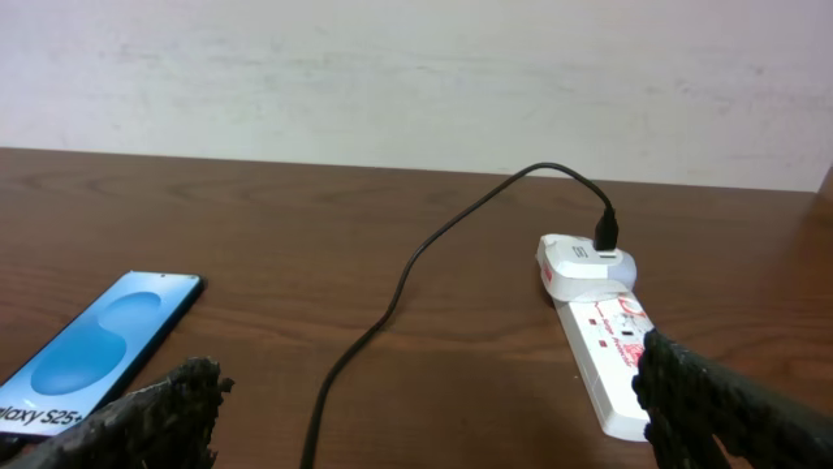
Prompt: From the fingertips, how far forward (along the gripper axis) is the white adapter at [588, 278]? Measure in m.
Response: ~0.206 meters

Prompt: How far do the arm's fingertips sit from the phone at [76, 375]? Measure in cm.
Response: ~29.1 centimeters

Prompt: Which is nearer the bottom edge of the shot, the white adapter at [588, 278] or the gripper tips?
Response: the gripper tips

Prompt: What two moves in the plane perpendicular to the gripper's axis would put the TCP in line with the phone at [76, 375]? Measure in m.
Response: left by 0.222 meters, down by 0.129 meters

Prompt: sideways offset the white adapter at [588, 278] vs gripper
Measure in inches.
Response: right by 5.2 inches

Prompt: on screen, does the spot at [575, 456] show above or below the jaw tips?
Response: below

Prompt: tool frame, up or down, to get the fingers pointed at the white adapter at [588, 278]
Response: down

